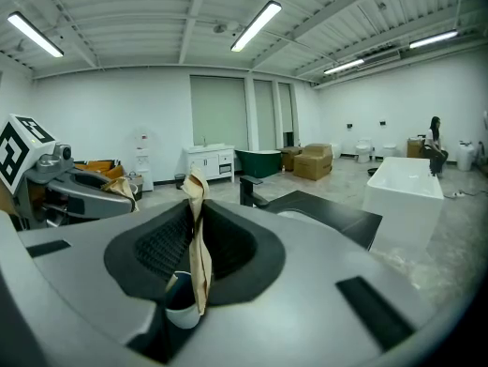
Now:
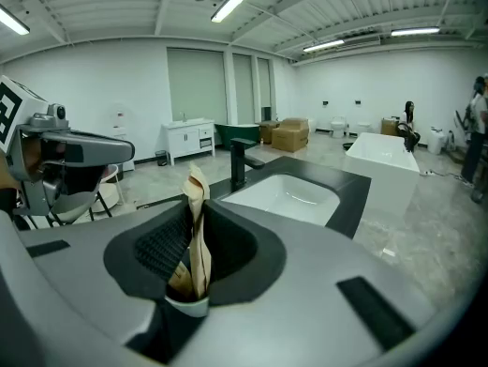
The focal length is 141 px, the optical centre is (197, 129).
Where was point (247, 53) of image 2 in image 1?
[268, 78]
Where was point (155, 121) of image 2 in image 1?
[177, 145]
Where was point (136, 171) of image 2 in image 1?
[154, 192]
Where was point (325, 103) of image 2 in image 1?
[349, 126]
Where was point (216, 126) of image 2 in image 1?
[236, 152]
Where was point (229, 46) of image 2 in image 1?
[250, 72]
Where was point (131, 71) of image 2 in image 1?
[156, 97]
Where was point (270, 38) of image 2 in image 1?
[290, 62]
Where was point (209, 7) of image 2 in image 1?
[229, 37]
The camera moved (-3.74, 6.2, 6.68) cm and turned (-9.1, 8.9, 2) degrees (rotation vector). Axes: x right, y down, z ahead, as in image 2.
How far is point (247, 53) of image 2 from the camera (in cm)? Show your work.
Match in image 1: (268, 78)
Lens distortion: too large to triangulate
Depth by eye ≈ 410.1 cm
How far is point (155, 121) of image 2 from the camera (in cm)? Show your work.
Match in image 1: (177, 145)
Lens distortion: small
Corrected for the turn = (177, 145) rotated by (9.1, -8.9, -2) degrees = (154, 124)
Parallax in y = 124 - 121 = 3 px, too small to triangulate
Depth by eye ≈ 325.9 cm
